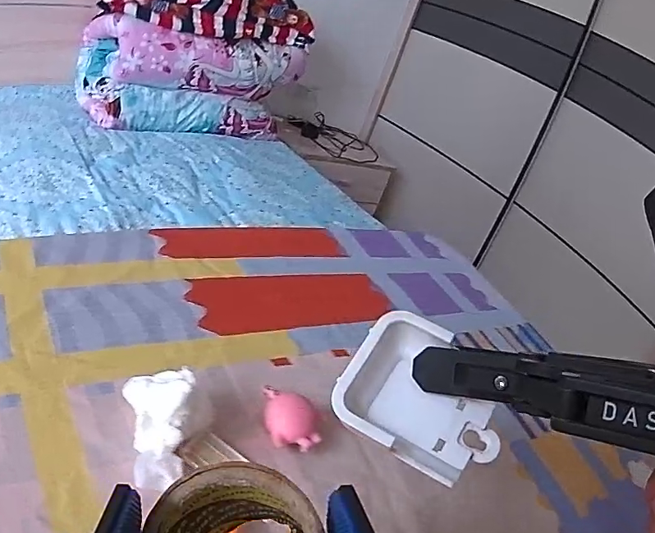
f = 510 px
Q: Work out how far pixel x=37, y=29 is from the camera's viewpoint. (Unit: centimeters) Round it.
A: approx. 139 cm
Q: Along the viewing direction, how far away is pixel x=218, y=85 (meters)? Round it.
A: approx. 1.45 m
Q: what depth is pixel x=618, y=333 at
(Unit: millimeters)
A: approx. 1591 mm
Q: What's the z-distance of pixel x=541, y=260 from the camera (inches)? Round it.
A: approx. 72 in
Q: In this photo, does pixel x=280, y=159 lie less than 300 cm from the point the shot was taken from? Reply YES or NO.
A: YES
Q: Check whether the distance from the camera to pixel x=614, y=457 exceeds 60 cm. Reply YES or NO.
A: NO
